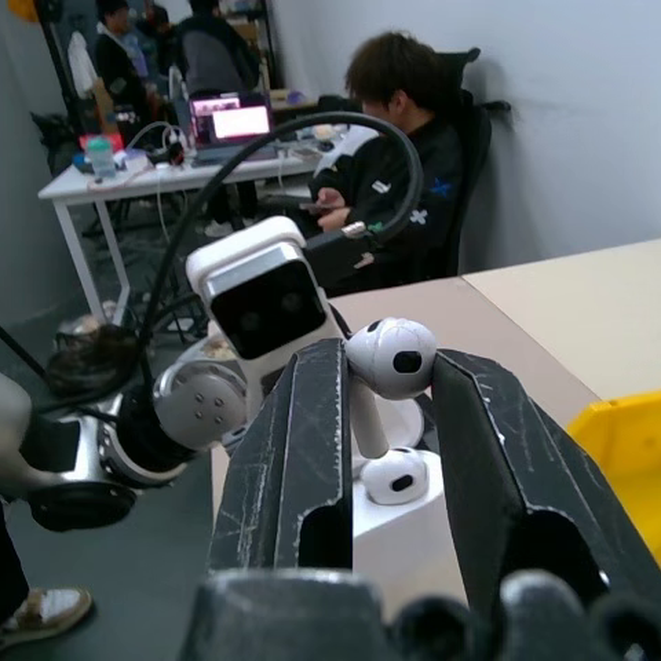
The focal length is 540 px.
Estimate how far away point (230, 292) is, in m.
0.20
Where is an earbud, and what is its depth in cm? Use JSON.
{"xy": [390, 354], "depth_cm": 10.0}
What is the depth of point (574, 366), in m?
0.58
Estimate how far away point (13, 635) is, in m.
1.27
